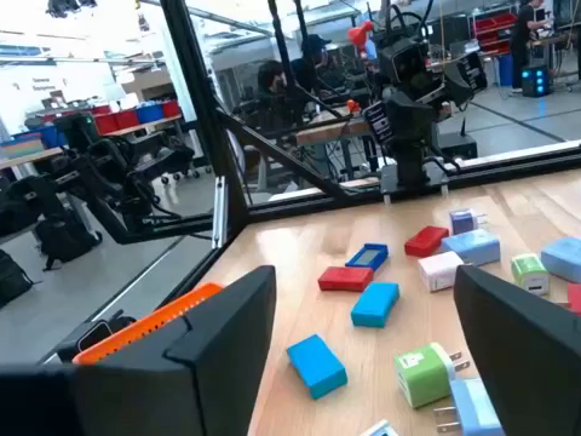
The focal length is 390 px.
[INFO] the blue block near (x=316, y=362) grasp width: 0.03 m.
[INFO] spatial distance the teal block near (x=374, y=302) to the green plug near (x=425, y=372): 0.13 m.
